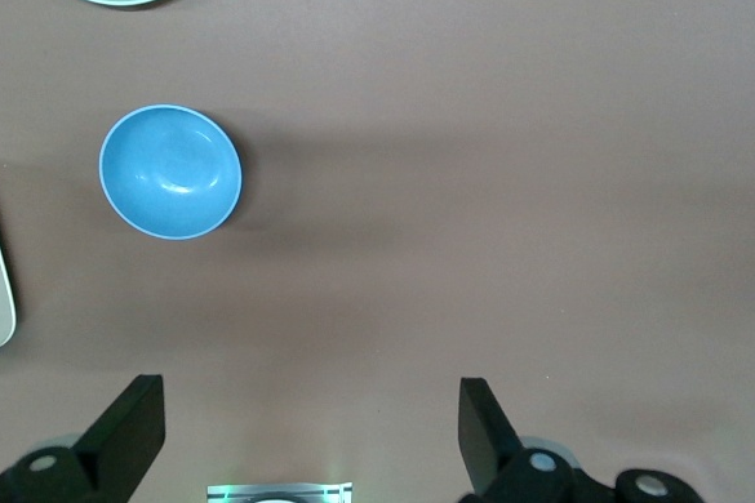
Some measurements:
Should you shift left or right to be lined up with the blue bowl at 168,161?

I'd say left.

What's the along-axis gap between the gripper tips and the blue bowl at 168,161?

Estimated 37 cm.

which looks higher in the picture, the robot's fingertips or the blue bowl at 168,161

In the picture, the blue bowl at 168,161 appears higher than the robot's fingertips.

